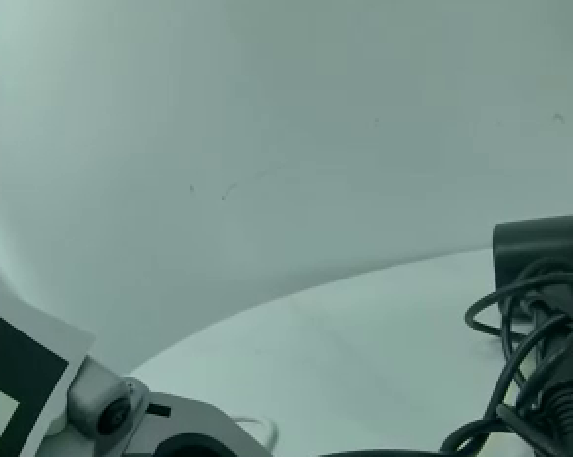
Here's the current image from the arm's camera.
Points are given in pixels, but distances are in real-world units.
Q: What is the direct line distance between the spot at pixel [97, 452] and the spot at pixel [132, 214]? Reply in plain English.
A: The distance is about 0.623 m.
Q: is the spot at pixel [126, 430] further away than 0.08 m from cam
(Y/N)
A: Y
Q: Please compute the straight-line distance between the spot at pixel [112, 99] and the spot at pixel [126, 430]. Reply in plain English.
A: Somewhere around 0.593 m.
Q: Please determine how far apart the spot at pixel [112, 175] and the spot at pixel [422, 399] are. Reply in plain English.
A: Roughly 0.689 m in a straight line.
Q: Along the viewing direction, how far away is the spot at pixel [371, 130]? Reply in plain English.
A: It's about 0.342 m away.
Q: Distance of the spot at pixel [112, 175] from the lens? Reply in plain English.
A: Estimated at 0.614 m.
